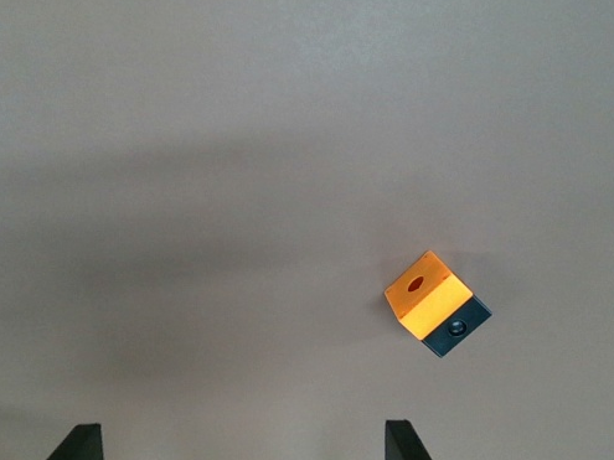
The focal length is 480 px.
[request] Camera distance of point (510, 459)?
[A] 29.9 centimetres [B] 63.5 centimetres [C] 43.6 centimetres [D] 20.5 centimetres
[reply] [B]
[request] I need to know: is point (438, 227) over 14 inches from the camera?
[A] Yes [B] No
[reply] [A]
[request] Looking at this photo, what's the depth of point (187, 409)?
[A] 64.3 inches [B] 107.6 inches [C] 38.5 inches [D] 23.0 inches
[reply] [D]
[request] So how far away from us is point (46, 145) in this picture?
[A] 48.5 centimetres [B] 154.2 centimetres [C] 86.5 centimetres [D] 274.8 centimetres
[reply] [A]
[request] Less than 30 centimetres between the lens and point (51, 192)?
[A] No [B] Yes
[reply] [A]
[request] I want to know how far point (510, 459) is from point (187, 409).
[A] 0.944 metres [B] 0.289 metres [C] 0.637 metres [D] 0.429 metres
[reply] [D]
